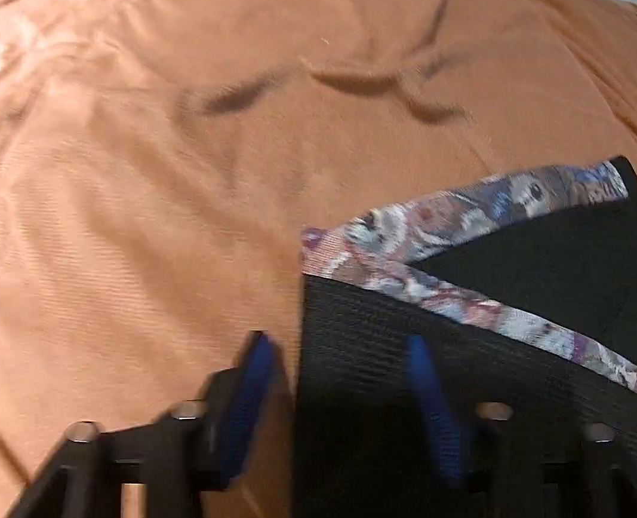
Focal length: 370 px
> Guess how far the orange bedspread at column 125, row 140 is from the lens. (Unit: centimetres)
14.1 centimetres
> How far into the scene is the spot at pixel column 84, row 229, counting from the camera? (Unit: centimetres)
13.2 centimetres
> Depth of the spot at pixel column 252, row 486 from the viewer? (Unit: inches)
4.0 inches
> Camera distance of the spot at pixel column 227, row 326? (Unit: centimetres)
12.2 centimetres
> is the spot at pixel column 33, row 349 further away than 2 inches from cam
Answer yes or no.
Yes
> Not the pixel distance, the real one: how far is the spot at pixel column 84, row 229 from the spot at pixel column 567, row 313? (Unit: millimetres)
194 millimetres
